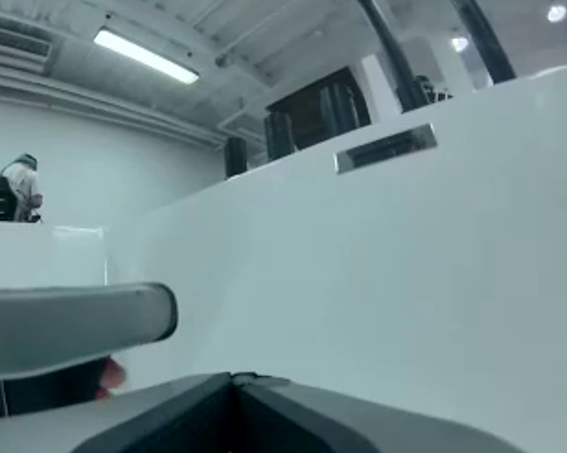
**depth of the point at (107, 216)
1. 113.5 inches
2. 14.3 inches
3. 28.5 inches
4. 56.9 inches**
1

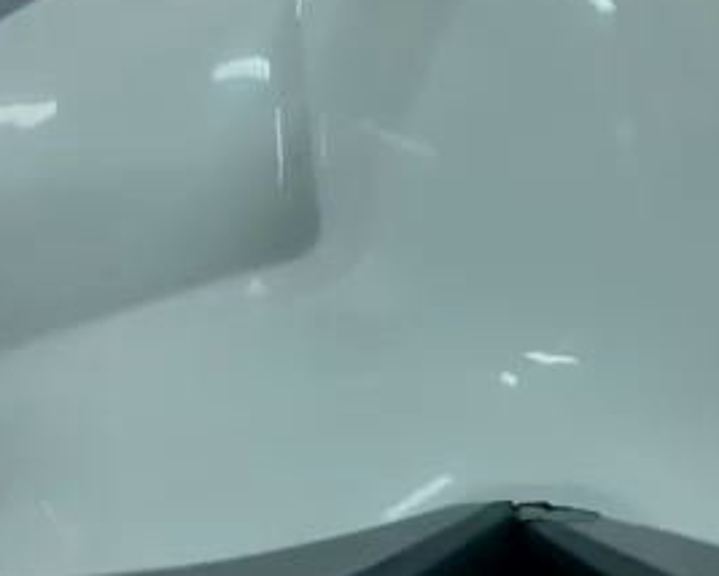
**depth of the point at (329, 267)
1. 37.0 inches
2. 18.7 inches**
2

